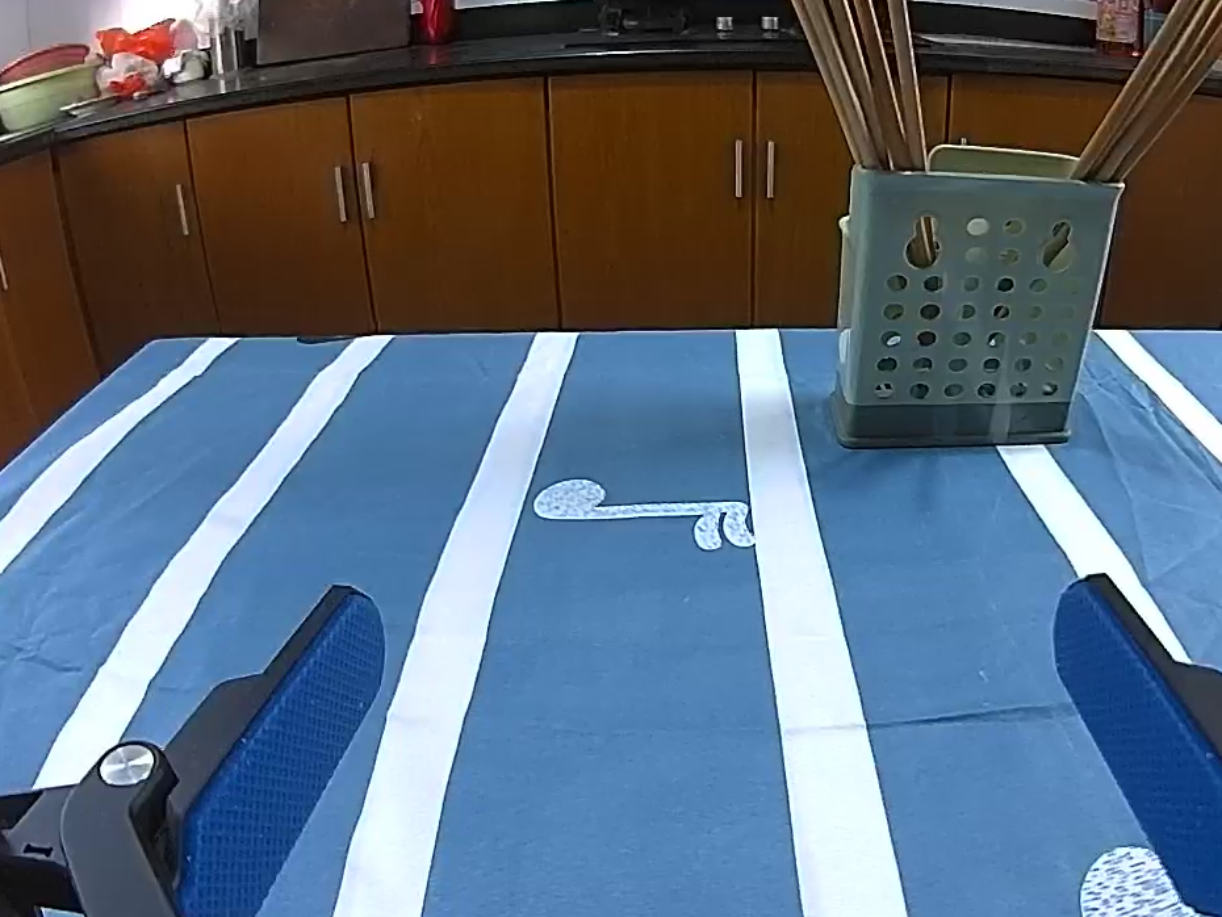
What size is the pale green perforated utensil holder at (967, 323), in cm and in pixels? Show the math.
True size ≈ 15.2 cm
Edges: (968, 445), (985, 148)
Apparent size = √((985 − 968)² + (445 − 148)²) = 297 px
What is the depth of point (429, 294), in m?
1.492
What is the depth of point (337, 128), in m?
1.338
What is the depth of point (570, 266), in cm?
150.1
